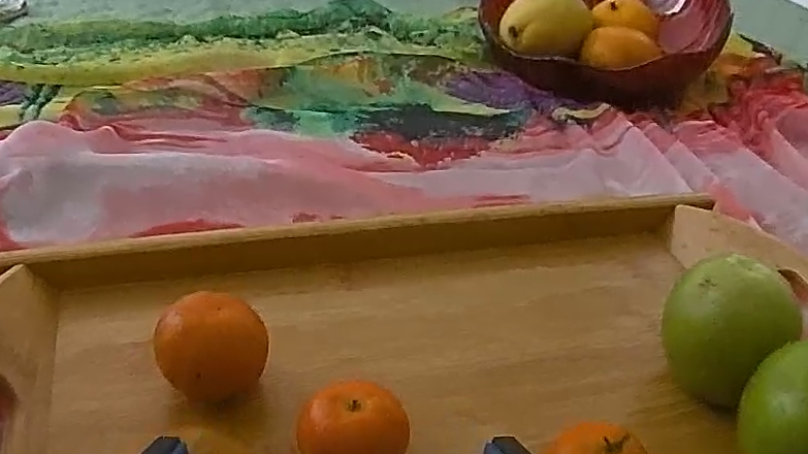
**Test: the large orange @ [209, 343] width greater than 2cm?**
Yes.

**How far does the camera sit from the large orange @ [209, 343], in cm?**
26.0

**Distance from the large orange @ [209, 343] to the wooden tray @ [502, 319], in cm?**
12.9

